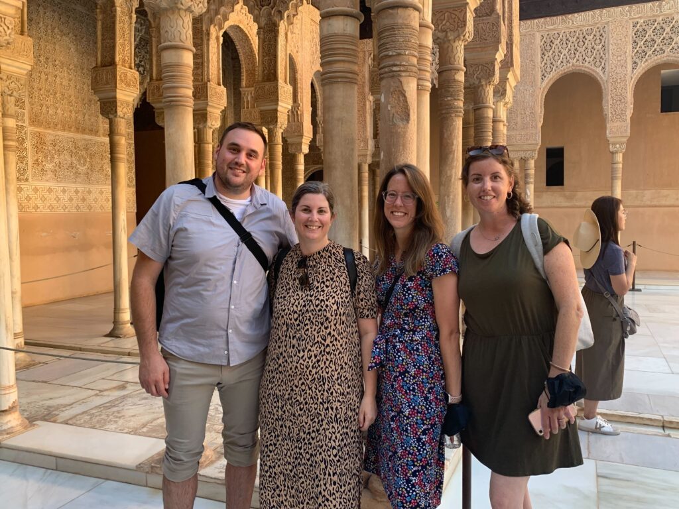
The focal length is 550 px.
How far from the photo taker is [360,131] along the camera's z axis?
1277 centimetres

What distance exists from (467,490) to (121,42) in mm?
6536

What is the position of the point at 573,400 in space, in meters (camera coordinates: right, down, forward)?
(0.66, 0.41, 1.56)

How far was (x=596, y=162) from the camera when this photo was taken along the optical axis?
16703mm

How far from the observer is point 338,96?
3420mm

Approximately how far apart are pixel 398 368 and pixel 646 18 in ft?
50.1

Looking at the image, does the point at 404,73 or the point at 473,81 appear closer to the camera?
the point at 404,73

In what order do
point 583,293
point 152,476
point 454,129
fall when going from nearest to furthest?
1. point 152,476
2. point 583,293
3. point 454,129

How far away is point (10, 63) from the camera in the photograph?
5.12 metres

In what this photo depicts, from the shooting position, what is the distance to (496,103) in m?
8.88

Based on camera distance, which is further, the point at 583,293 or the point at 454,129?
the point at 454,129

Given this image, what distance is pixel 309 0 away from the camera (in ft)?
24.8

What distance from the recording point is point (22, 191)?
900cm

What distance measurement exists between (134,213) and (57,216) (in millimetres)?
1926

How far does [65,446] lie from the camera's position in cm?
329

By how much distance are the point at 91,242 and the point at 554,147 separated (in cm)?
1357

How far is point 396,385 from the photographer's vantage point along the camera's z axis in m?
1.74

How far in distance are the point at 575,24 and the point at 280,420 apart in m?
15.5

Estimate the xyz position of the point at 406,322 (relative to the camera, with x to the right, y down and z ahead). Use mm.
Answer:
(212, 216, 1748)

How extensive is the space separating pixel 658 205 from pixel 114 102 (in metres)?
15.2

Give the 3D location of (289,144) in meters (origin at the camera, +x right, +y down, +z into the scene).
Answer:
(-1.07, -2.35, 11.71)

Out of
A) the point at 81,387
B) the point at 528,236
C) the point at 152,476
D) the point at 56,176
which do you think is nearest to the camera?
the point at 528,236

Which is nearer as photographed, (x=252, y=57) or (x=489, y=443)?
(x=489, y=443)
